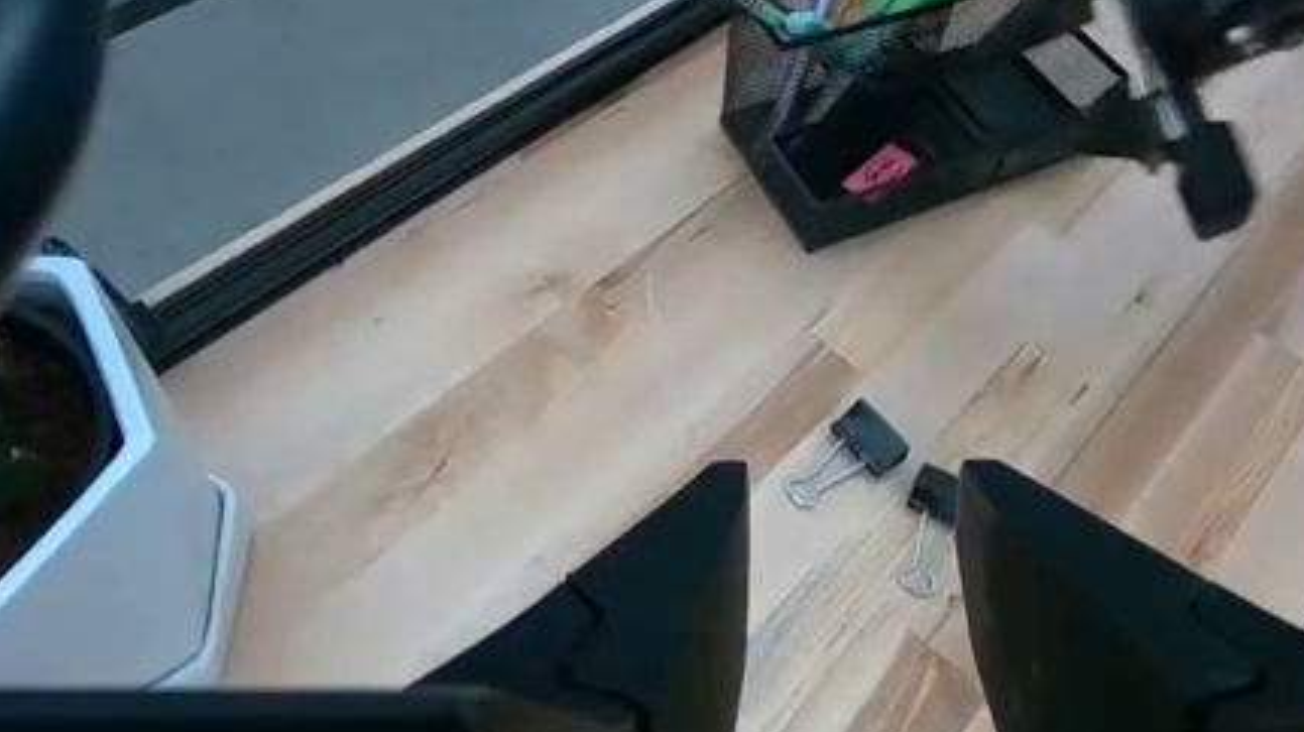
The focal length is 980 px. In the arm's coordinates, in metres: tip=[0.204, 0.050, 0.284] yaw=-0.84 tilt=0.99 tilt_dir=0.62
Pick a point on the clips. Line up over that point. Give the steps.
Clips: pixel (863, 443)
Where the gripper would land: below the image
Gap right in the image ~ 0.077 m
Gap up in the image ~ 0.178 m
Image right, in the arm's axes = (cos(yaw), sin(yaw)) = (cos(-0.84), sin(-0.84)) = (0.667, -0.745)
Image up, in the arm's axes = (-sin(yaw), cos(yaw)) = (0.745, 0.667)
Move = gap right * image right + gap up * image up = 0.077 * (0.667, -0.745) + 0.178 * (0.745, 0.667) = (0.184, 0.061) m
New position = tip + move = (0.204, 0.050) + (0.184, 0.061) = (0.388, 0.111) m
Length of the move = sqrt(0.184**2 + 0.061**2) = 0.194 m
Already lined up (within 0.02 m)? 0.194 >= 0.02, so no
